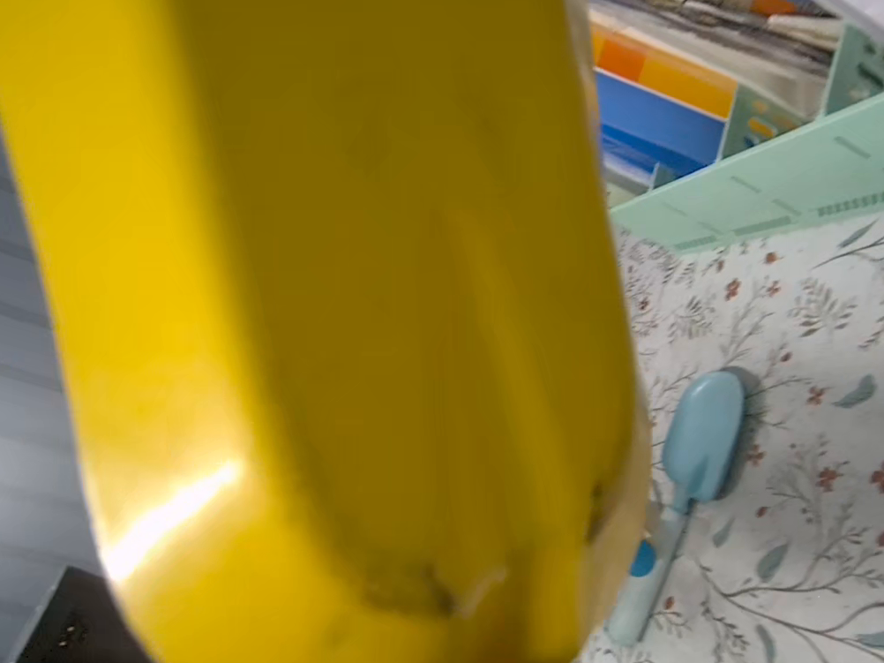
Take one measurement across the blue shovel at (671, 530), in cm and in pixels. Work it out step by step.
Actual span ≈ 19.9 cm
Edge pixels: (636, 642), (724, 370)
Span in pixels = √((724 − 636)² + (642 − 370)²) = 286 px
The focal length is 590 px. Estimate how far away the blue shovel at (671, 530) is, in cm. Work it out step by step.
Depth = focal length × actual span ÷ span in pixels = 590 × 19.9 ÷ 286 = 41.1 cm
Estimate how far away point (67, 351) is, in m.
0.062
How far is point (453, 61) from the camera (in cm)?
5.9
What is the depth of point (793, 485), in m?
0.362
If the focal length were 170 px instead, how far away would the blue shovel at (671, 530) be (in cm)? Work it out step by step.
Depth = focal length × actual span ÷ span in pixels = 170 × 19.9 ÷ 286 = 11.8 cm
